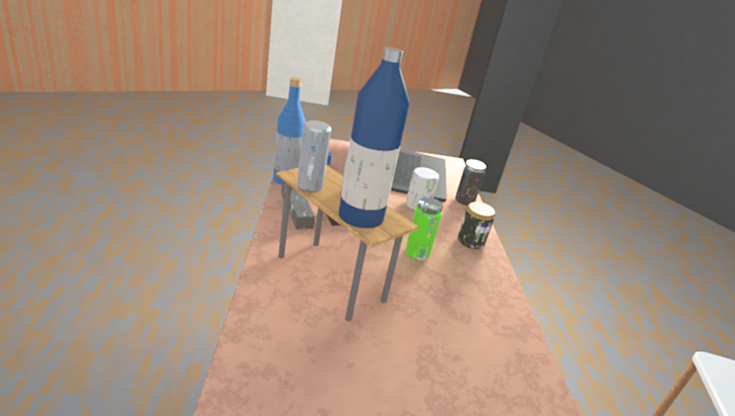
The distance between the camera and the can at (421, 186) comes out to 1.36 m.
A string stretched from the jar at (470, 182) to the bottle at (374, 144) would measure 0.71 m.
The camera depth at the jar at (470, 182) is 1.44 m.
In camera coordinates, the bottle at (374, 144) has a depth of 0.80 m.
